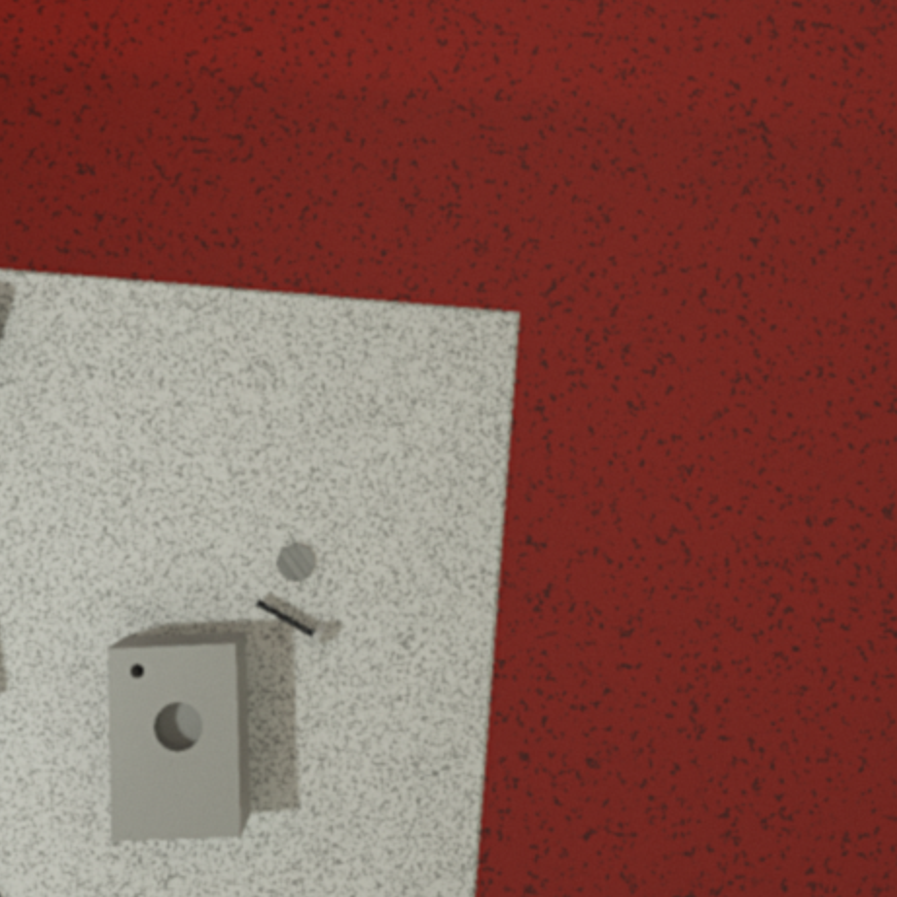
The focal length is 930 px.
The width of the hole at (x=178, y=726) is 24 millimeters.
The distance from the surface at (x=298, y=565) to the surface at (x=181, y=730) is 99 millimeters.
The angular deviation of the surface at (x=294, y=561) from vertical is 90 deg.
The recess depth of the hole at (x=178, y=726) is 11 millimeters.
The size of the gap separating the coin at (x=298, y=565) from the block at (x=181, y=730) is 35 millimeters.
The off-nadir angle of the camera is 4 deg.
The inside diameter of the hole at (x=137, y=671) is 7 millimeters.
